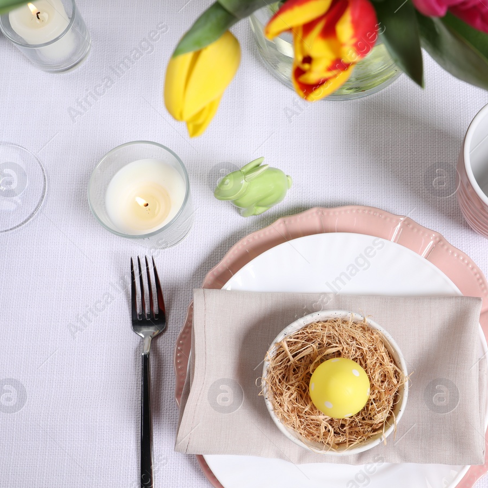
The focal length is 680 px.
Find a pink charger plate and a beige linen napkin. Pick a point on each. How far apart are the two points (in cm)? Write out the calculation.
Pink charger plate: pixel (429, 252), depth ≈ 54.6 cm
Beige linen napkin: pixel (406, 320), depth ≈ 51.5 cm
Offset across the image ≈ 5.7 cm
Depth offset = 54.6 - 51.5 = 3.1 cm
Total distance = √(offset across the image² + depth offset²) = √(5.7² + 3.1²) = 6.5 cm
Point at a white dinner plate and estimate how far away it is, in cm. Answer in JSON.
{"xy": [339, 484], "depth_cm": 50.7}
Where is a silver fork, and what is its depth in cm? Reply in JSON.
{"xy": [148, 332], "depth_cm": 54.4}
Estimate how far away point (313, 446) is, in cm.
48.2
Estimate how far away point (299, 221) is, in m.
0.545
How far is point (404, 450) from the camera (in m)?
0.494
